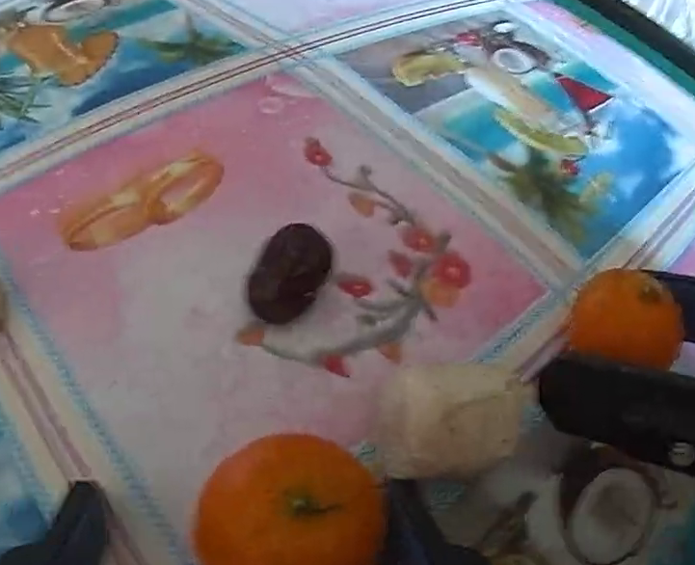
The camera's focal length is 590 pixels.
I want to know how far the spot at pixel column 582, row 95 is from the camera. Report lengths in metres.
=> Roughly 0.243 m
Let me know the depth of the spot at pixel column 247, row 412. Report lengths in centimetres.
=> Roughly 13.1 cm
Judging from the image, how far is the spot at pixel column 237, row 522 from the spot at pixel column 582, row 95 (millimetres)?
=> Roughly 233 mm
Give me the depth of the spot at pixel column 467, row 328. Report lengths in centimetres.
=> Roughly 15.5 cm
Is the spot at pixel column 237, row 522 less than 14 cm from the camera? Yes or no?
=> Yes
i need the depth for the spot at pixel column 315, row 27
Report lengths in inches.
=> Roughly 9.6 in
